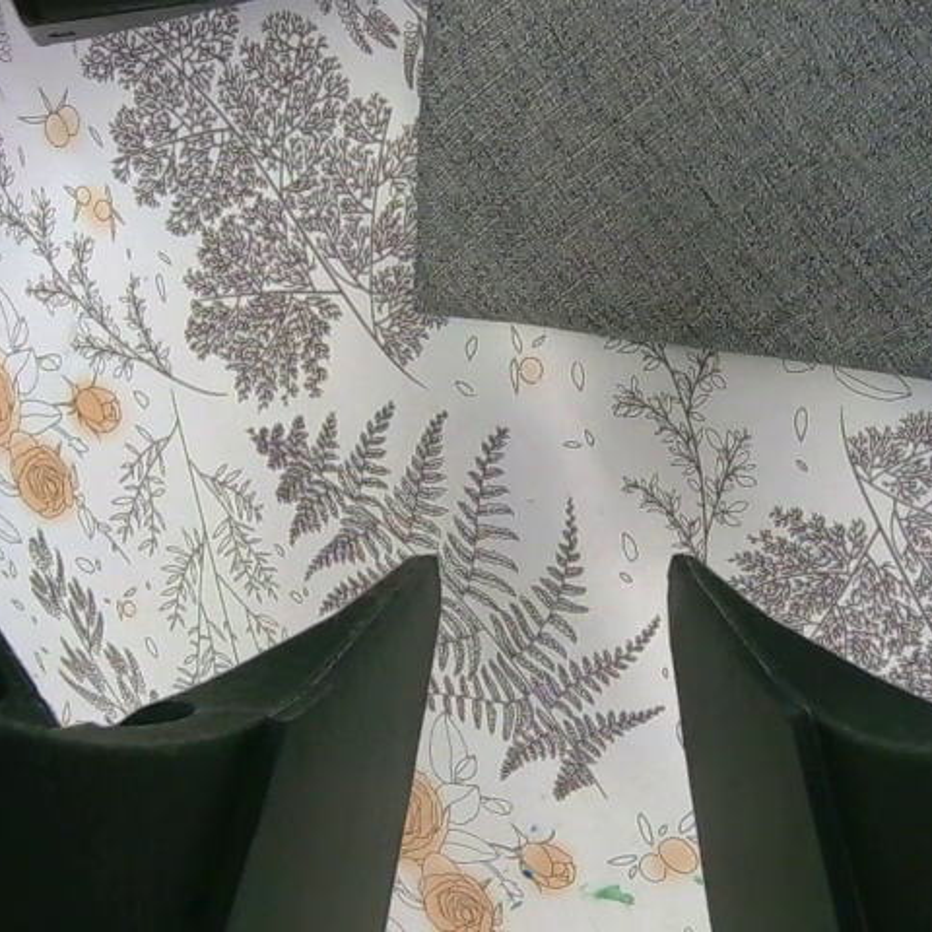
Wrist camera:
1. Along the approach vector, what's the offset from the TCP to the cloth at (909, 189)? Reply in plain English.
3.5 inches forward.
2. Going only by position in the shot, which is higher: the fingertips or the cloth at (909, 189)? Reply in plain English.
In the shot, the cloth at (909, 189) appears higher than the fingertips.
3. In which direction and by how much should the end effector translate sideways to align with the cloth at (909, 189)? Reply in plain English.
About 3.4 inches right.
